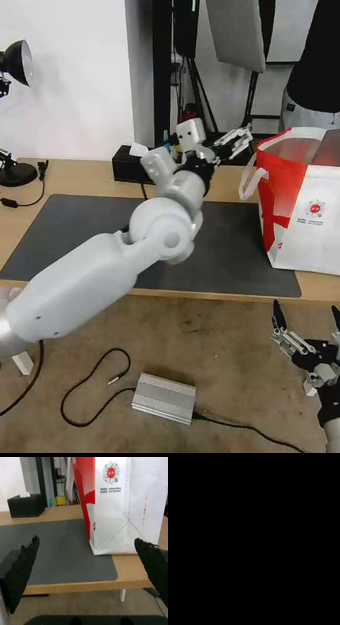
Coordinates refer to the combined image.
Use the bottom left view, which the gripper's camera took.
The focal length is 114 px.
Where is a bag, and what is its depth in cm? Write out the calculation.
Position in the image: (123, 503)
Edge pixels: (81, 506), (164, 506)
Size in the image = 164 - 81 = 83 px
Physical size ~ 25.5 cm
Distance = focal length * physical size / size in the image = 114 * 25.5 / 83 = 35.0 cm
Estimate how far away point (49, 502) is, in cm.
116.7
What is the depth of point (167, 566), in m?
0.081
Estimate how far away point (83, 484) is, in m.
0.363
